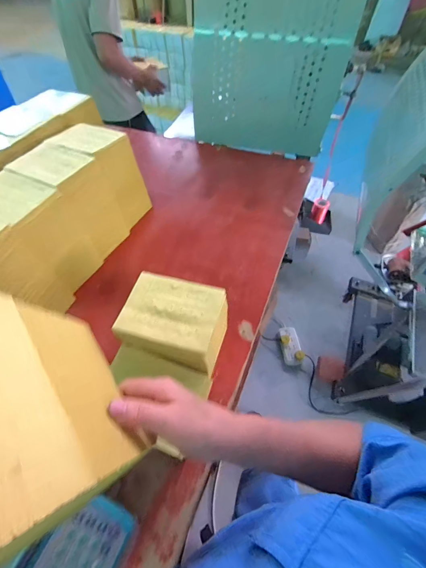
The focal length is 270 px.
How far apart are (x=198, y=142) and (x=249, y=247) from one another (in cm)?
55.3

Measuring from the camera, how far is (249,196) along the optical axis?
785 mm

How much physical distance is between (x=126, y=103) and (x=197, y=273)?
4.253 ft

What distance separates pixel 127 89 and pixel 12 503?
5.720 feet

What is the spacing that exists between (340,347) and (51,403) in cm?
157.1

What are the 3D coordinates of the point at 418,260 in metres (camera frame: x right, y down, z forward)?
(0.778, -0.090, 1.017)

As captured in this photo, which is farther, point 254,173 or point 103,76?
point 103,76

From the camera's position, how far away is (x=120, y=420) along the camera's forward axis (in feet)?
0.78

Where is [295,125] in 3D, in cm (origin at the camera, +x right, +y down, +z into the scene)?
(27.1, -52.1, 88.6)

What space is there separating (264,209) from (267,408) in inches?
38.75

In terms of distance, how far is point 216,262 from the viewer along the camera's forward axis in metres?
0.66

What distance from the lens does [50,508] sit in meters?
0.15

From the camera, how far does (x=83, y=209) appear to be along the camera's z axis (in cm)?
58.3

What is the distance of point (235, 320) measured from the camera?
580mm

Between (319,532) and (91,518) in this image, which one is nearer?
(319,532)

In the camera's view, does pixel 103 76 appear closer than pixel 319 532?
No

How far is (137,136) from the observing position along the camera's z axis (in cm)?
105.3

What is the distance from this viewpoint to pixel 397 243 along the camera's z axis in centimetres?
172.5

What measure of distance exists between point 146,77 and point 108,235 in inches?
45.86

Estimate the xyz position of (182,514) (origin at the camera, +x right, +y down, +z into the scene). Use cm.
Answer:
(-4.5, 33.7, 39.4)

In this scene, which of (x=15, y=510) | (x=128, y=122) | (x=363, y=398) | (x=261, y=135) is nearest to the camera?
(x=15, y=510)

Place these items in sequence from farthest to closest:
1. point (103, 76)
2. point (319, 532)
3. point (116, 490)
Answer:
point (103, 76), point (116, 490), point (319, 532)

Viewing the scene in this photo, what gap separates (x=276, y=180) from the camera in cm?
82.4
